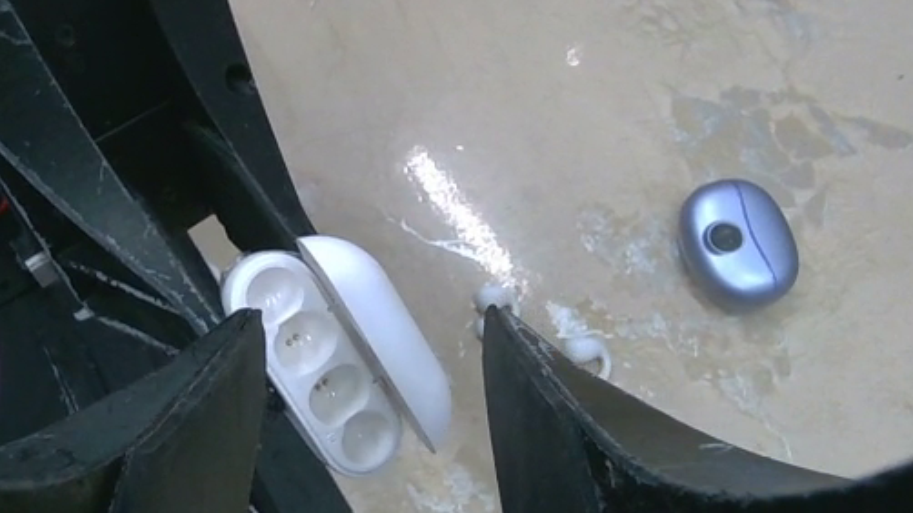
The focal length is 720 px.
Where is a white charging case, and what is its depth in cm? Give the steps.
Pixel: (353, 366)
Edge pixels: (282, 252), (397, 444)
Size in pixels = √((397 - 282)² + (444 - 252)²) = 224 px
Physical size ≈ 5.7 cm
Depth = focal length × physical size / size in pixels = 720 × 5.7 / 224 = 18.3 cm
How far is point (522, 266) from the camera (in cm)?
37.4
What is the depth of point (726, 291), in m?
0.329
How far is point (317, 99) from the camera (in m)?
0.436
